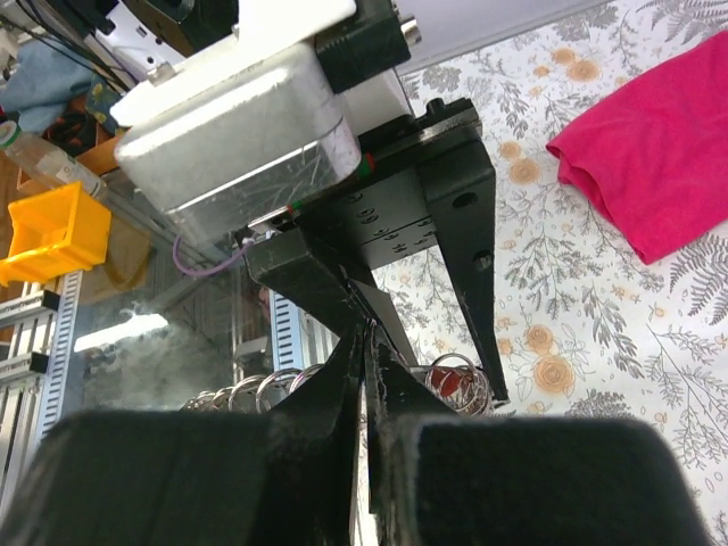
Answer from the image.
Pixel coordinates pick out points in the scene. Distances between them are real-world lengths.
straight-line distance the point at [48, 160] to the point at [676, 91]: 35 inches.
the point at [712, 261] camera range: 18 inches.
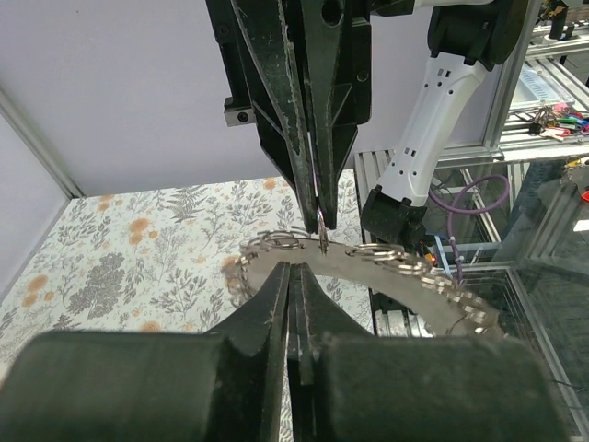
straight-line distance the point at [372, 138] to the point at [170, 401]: 33 inches.
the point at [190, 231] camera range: 29 inches.
